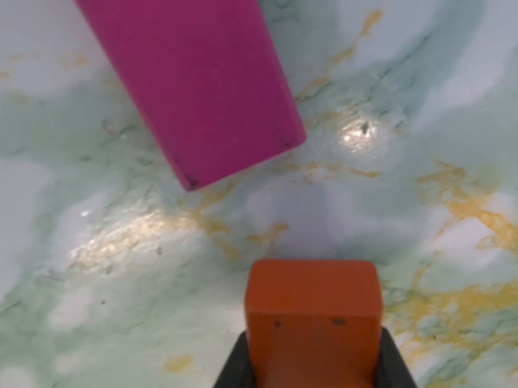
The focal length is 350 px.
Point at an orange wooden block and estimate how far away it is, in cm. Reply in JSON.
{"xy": [311, 303], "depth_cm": 7.6}
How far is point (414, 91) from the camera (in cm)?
8.9
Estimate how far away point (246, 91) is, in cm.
6.7
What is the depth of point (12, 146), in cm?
7.9
